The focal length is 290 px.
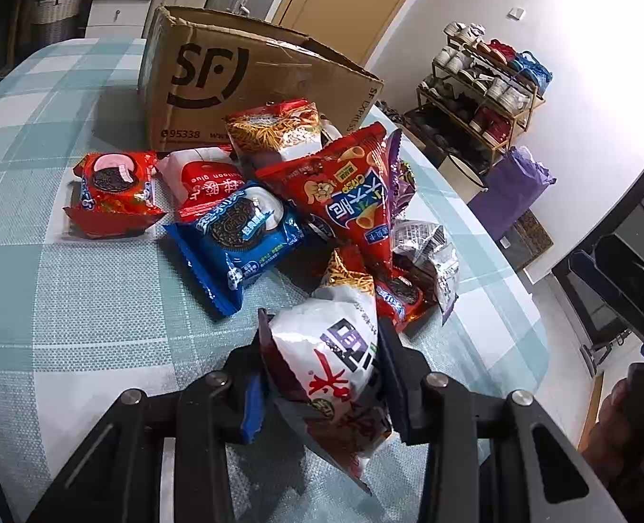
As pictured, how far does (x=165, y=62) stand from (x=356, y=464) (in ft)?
0.769

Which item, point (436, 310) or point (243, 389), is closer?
point (243, 389)

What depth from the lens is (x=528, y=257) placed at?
1290mm

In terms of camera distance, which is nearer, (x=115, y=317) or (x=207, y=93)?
(x=115, y=317)

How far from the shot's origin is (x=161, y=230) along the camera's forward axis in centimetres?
15.7

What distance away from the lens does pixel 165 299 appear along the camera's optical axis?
13.5 centimetres

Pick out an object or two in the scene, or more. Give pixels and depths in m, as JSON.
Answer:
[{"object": "red Oreo pack", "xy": [398, 299], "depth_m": 0.172}, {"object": "blue Oreo pack", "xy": [239, 240], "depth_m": 0.147}, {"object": "red crisp bag", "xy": [348, 188], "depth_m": 0.159}]

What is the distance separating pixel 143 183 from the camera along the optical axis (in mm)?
138

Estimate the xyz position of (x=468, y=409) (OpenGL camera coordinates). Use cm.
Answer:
(3.7, -3.8, -6.1)

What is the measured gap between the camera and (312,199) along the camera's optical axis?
0.161 m

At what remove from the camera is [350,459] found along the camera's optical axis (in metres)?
0.087

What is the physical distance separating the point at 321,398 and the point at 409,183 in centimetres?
21.1

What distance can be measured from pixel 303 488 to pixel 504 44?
194.7 cm

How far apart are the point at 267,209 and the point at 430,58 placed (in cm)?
225.5

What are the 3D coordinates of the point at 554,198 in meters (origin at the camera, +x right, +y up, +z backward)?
(1.305, 0.341, -1.233)

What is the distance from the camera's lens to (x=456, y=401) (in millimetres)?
65

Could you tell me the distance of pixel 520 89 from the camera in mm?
1052

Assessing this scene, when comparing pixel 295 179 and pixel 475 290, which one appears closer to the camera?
pixel 295 179
